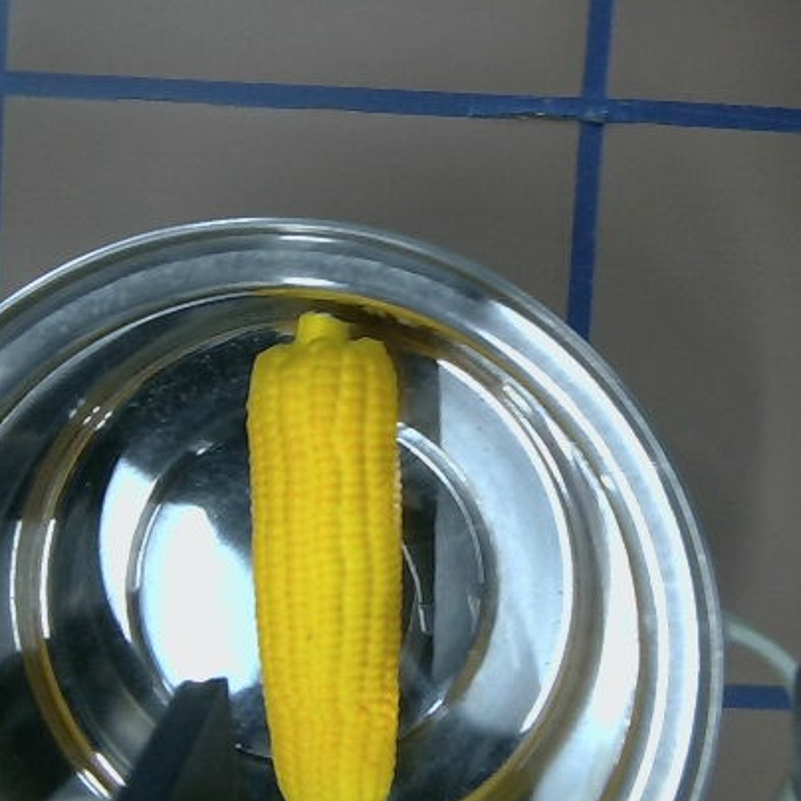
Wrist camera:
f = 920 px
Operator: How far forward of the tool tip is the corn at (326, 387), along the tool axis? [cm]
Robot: 12.2
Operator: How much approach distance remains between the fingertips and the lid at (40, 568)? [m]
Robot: 0.146
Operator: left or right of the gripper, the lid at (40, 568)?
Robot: left
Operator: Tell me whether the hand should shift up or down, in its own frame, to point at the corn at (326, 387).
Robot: up
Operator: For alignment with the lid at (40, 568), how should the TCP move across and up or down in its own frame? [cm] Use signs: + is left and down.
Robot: (14.7, 2.7)
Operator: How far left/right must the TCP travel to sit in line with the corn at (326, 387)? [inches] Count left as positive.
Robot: 1.8
